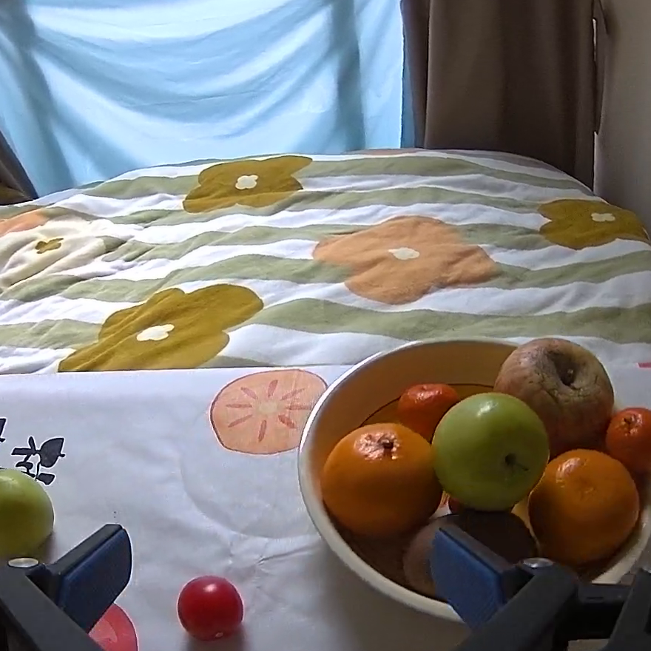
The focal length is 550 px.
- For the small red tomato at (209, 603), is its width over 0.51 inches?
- Yes
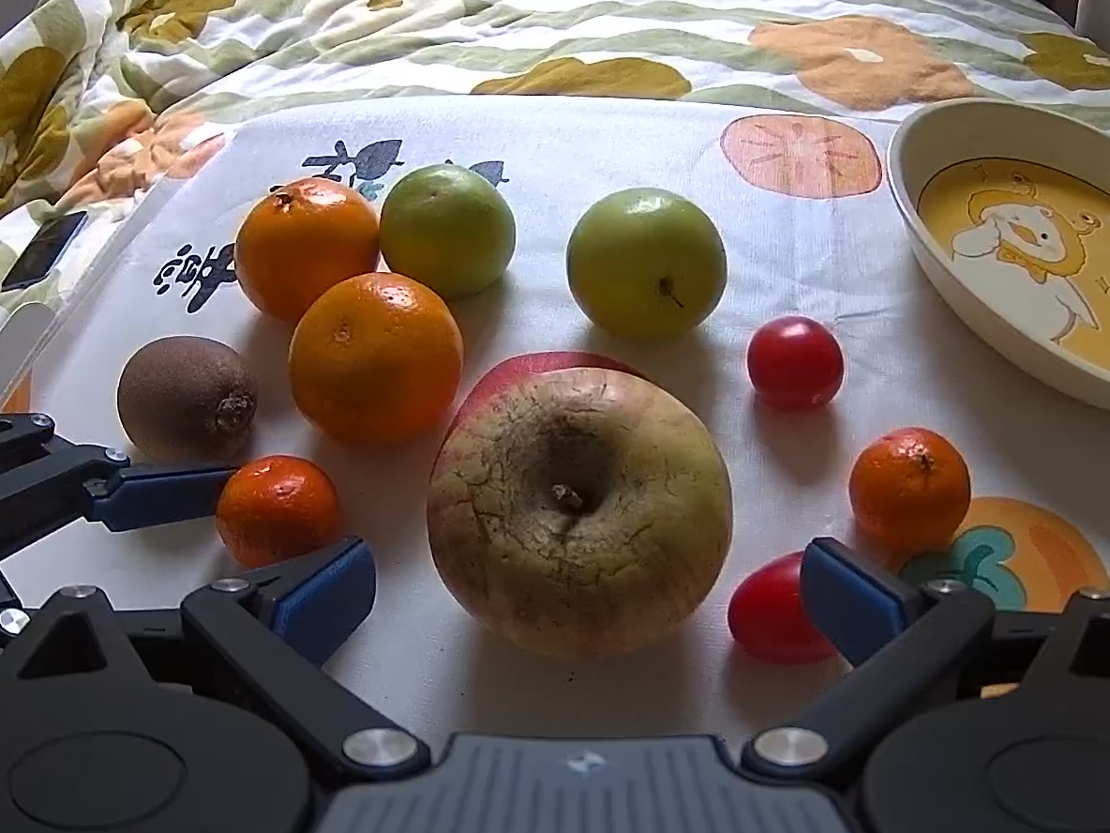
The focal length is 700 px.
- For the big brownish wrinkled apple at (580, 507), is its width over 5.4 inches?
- No
